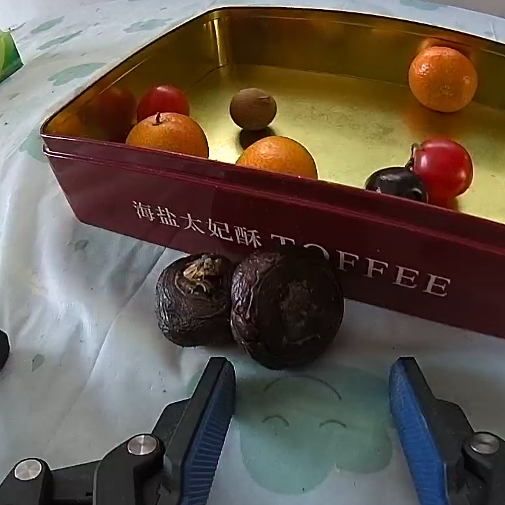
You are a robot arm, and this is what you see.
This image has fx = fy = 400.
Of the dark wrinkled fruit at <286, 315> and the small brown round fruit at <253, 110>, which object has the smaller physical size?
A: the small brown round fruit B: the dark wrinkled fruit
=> A
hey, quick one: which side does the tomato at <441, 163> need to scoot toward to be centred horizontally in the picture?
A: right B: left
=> B
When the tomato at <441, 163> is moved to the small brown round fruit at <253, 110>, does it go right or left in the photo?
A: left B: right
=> A
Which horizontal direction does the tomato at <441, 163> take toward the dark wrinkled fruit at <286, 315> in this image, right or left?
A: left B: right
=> A
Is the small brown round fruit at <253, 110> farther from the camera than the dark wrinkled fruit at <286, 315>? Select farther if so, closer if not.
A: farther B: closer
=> A
